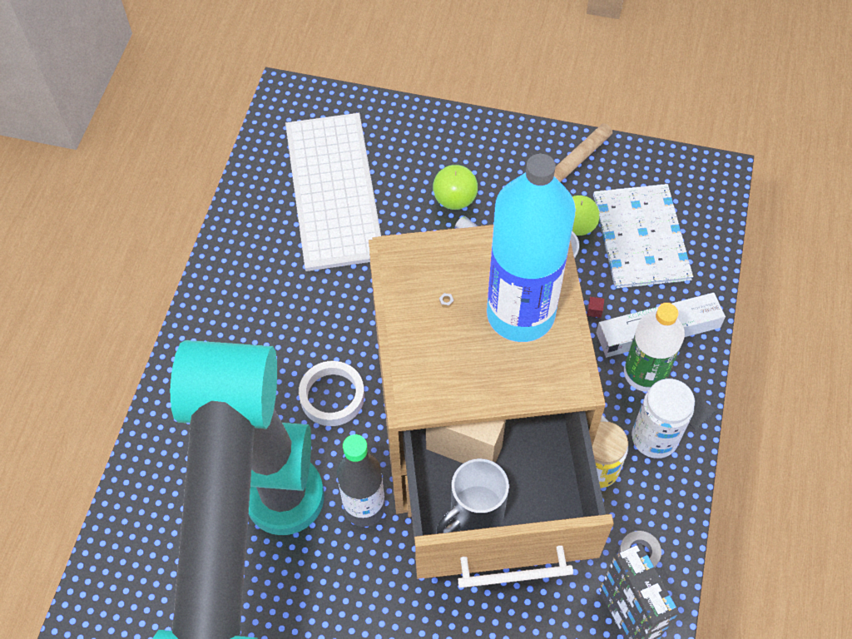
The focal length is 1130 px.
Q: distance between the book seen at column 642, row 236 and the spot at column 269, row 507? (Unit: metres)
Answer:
0.75 meters
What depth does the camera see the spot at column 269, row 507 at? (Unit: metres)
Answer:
1.60 meters
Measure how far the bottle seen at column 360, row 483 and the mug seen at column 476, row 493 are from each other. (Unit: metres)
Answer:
0.15 meters
